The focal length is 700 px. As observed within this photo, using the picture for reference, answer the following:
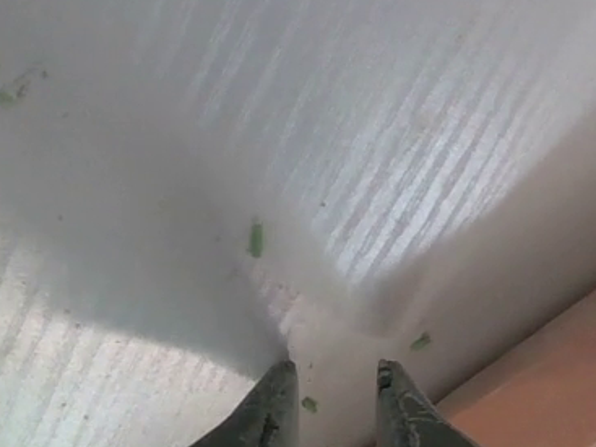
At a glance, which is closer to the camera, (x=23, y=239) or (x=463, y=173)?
(x=23, y=239)

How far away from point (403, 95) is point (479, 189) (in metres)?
0.029

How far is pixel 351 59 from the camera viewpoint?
0.112m

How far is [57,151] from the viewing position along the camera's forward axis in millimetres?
104

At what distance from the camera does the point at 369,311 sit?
0.145m

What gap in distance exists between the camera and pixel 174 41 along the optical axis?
3.98 inches

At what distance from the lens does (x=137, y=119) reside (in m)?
0.105

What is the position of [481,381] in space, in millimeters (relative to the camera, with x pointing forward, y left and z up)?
(163, -44, -38)

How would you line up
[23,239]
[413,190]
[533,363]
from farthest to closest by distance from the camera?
[533,363], [413,190], [23,239]

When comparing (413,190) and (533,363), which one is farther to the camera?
(533,363)

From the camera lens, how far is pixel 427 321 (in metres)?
0.153

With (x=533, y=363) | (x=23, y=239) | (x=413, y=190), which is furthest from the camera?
(x=533, y=363)

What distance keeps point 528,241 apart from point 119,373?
8.9 centimetres

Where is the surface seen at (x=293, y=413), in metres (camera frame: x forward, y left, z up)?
(0.123, 0.001, -0.034)

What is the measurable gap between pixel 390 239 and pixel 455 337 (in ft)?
0.127

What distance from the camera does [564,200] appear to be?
146 millimetres

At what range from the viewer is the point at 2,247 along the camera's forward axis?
10.9 centimetres

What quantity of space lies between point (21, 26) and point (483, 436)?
0.405 feet

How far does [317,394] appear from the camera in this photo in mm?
154

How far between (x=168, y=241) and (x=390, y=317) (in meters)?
0.054

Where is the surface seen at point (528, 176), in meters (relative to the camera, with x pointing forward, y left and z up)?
(0.139, -0.047, 0.009)

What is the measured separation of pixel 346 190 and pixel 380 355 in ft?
0.152

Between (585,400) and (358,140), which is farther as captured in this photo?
(585,400)
